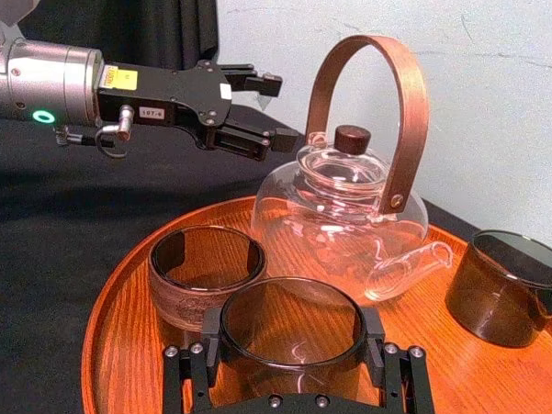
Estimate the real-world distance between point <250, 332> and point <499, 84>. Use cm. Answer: 37.1 cm
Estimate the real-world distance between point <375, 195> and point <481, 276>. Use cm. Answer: 9.6 cm
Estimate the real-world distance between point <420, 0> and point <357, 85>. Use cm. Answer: 13.7 cm
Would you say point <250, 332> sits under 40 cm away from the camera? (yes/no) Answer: yes
